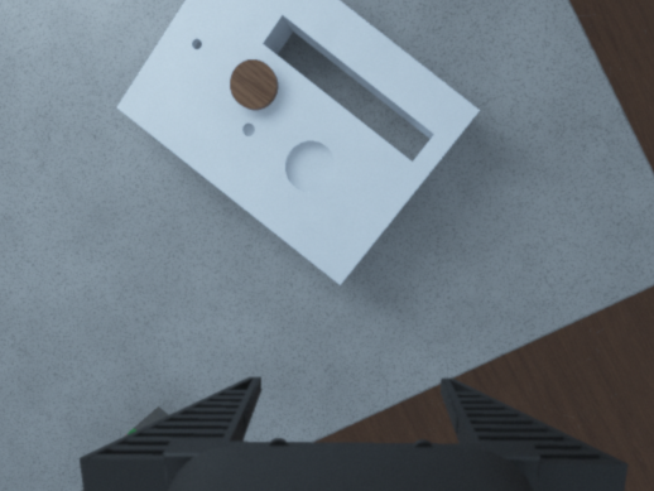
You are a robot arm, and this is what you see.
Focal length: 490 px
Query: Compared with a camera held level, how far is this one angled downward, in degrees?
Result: 80
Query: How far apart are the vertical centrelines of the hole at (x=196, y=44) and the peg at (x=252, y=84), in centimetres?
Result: 5.0
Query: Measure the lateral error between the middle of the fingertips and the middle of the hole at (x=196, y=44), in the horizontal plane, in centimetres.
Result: 21.1
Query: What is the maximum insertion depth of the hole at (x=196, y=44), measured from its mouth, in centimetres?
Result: 0.7
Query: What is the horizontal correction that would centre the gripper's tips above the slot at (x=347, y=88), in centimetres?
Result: 14.0
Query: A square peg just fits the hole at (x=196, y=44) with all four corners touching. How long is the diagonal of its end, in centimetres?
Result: 0.7
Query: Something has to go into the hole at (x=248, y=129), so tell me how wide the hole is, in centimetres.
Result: 0.9
